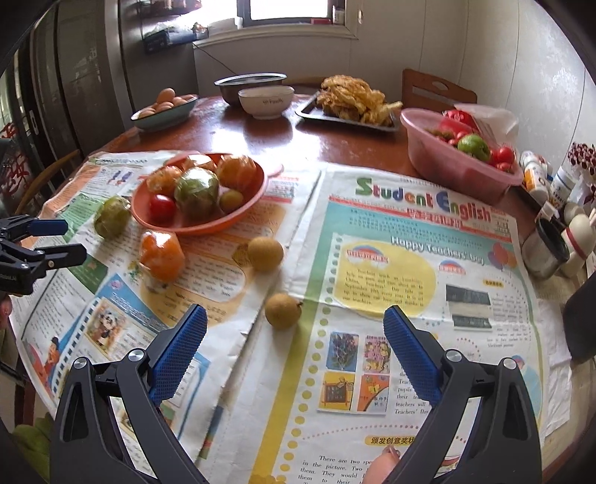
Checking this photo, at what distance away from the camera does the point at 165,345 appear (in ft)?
0.243

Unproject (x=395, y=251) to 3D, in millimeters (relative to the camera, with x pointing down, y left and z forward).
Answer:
(5, -88, 189)

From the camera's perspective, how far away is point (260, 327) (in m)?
0.146

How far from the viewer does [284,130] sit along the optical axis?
14.50 inches

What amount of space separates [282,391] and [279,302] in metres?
0.057

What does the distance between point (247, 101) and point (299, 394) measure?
45.7 cm

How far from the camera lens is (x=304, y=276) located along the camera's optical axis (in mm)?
173

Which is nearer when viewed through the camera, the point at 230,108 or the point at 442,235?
the point at 442,235

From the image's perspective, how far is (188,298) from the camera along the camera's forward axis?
0.158 meters

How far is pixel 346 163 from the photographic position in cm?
28.9

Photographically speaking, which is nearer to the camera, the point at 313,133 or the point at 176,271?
the point at 176,271

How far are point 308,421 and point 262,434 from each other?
0.095ft

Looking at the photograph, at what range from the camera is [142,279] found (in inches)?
6.60

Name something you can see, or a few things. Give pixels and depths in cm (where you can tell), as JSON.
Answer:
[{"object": "window", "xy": [294, 11]}, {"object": "round wooden table", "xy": [317, 145], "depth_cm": 32.6}, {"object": "tall refrigerator", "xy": [86, 75]}, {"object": "steel bowl", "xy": [249, 84], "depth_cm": 42.5}, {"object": "wooden chair", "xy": [436, 91], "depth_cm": 74.9}]

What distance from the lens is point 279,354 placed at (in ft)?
0.440

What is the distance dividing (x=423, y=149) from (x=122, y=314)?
1.215 feet

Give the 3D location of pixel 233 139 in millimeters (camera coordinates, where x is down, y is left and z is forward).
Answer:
(-179, 104, 348)

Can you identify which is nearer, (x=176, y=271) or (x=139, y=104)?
(x=176, y=271)
